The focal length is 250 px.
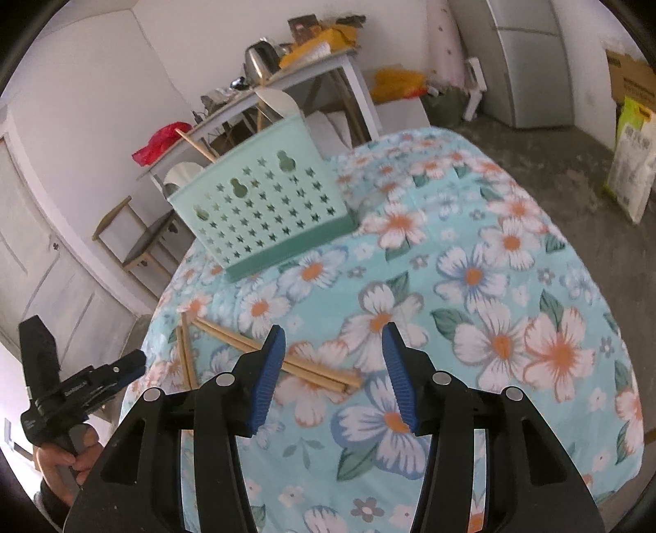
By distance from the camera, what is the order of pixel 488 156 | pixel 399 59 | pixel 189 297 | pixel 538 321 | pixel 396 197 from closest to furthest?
pixel 538 321, pixel 396 197, pixel 189 297, pixel 488 156, pixel 399 59

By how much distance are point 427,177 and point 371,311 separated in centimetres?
19.5

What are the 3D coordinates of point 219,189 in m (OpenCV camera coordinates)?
(-0.123, -0.085, 0.238)

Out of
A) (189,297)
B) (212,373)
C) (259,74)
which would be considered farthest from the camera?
(259,74)

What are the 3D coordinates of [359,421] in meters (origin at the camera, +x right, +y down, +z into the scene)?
(0.015, 0.096, 0.138)

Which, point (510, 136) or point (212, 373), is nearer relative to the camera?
point (212, 373)

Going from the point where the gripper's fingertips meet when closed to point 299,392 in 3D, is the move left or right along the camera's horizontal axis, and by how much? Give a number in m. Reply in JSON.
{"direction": "left", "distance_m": 0.027}

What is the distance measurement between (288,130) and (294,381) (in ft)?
0.706

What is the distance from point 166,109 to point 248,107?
1690 millimetres

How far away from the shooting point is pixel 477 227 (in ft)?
0.700

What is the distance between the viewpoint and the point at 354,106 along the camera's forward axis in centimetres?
134.9

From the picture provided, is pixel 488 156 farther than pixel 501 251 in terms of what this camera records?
Yes

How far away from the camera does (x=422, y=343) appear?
0.519 feet

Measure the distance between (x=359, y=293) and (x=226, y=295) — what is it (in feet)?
0.587

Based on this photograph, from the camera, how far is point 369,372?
0.158m

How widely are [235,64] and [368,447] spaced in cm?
245.4

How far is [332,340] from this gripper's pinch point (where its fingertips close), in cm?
6.0

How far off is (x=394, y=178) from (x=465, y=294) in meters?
0.194

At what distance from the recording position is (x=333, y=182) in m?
0.248

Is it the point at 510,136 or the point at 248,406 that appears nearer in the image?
the point at 248,406

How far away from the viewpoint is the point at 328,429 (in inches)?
5.54

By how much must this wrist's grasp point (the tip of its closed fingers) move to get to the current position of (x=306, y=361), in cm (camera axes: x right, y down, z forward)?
(-2.3, 3.4, 5.6)

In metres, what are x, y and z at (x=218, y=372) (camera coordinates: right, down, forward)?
(-0.112, 0.098, 0.208)

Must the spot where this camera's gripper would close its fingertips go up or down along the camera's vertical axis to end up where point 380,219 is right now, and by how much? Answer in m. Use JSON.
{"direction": "up", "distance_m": 0.089}

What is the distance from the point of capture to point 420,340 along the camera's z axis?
0.161 m

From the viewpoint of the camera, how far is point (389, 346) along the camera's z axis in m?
0.106

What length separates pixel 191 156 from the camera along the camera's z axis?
179.3 cm
